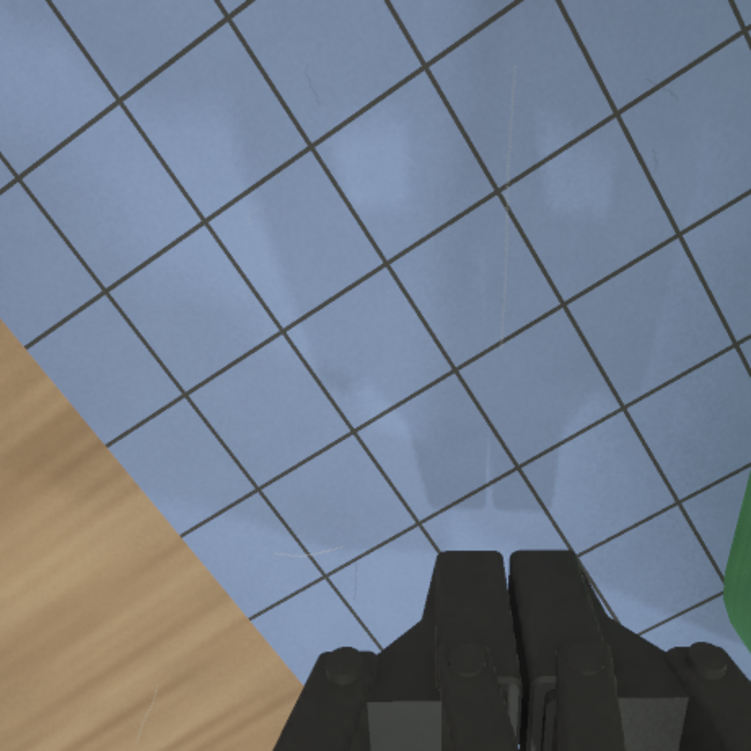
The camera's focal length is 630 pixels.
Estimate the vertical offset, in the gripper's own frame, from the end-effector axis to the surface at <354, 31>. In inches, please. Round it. 3 inches up
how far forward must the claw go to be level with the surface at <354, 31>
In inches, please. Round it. 1 inch
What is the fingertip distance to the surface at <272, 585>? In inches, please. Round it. 2 inches
